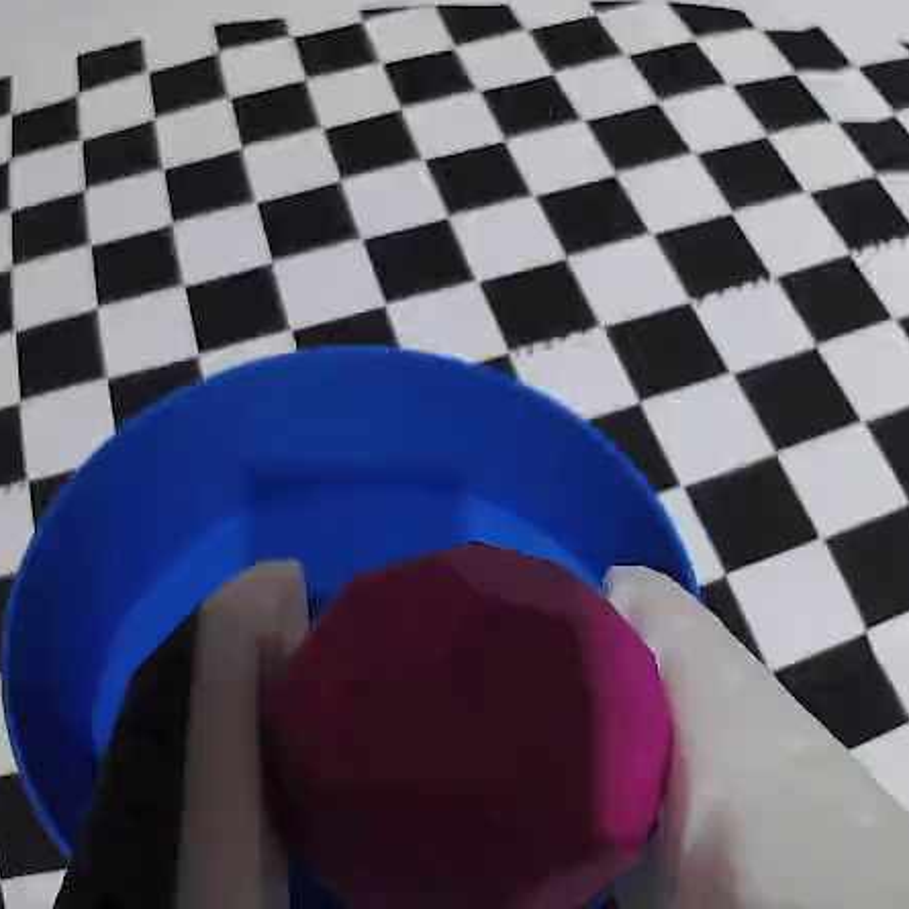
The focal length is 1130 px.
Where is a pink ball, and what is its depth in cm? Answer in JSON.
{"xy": [470, 726], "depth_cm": 8.2}
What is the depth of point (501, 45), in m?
0.289
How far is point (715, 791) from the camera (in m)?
0.079
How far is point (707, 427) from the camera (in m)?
0.220
